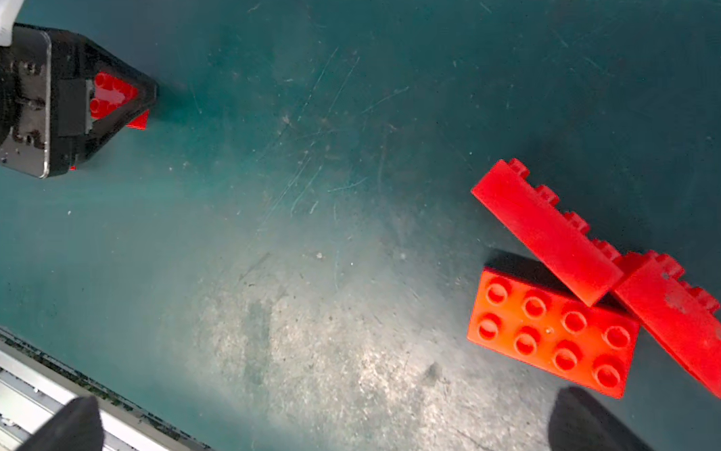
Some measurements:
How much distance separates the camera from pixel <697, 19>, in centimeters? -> 22.0
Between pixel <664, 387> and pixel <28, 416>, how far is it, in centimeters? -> 38.3
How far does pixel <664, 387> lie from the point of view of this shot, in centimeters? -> 23.1
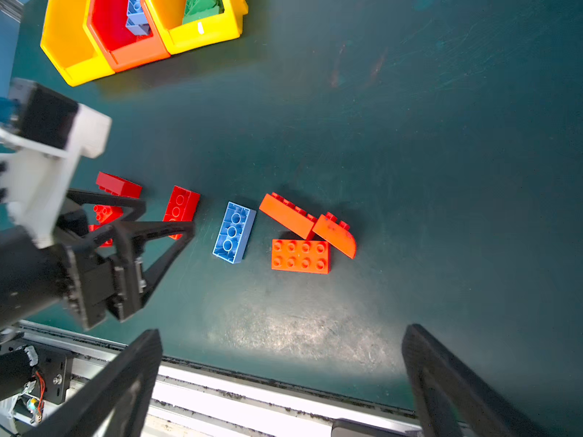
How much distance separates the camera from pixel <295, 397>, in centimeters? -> 27.5
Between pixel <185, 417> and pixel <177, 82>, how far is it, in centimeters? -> 43.7
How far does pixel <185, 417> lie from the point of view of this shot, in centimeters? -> 30.8
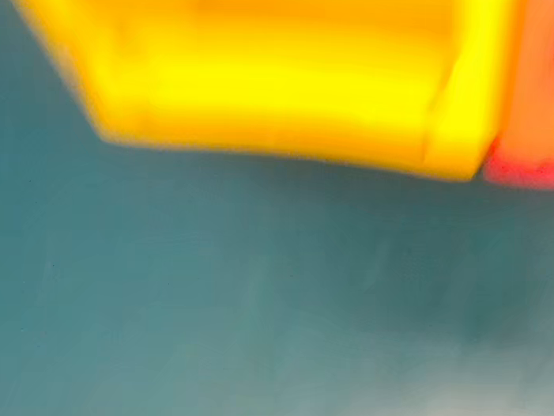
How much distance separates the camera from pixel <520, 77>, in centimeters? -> 12.1
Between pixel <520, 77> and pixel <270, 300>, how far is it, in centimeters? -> 12.5
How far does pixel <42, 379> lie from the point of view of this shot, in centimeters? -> 24.4
